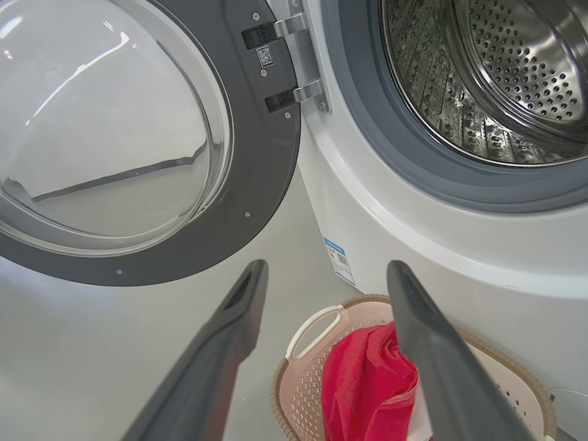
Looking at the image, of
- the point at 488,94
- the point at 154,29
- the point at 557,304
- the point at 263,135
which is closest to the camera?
the point at 557,304

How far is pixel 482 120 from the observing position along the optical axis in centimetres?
48.2

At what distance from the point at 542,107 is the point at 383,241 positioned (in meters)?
0.335

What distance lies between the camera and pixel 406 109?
36.7 centimetres

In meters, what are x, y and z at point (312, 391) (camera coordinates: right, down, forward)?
(0.027, 0.239, 0.410)

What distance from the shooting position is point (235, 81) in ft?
1.112

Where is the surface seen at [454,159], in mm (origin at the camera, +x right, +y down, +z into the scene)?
(192, -73, 340)

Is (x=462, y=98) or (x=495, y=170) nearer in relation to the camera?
(x=495, y=170)

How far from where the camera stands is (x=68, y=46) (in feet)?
0.928

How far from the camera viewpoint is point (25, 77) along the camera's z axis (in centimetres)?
28.7

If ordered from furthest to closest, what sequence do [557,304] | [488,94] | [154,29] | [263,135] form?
[488,94], [263,135], [154,29], [557,304]

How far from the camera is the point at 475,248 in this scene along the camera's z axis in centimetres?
30.2

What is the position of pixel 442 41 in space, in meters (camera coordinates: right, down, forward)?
(0.248, -0.299, 0.469)

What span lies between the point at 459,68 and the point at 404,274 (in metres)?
0.550

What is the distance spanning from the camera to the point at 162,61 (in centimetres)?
29.8

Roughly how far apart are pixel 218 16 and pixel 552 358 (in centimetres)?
47.9

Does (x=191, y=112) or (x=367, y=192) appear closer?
(x=191, y=112)

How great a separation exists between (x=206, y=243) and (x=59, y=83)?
0.788 ft

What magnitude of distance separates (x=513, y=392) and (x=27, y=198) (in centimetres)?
54.9

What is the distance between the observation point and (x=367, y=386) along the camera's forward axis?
0.337 m

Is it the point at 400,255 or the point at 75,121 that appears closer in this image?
the point at 75,121

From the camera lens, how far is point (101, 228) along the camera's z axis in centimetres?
35.0

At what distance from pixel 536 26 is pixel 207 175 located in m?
0.501
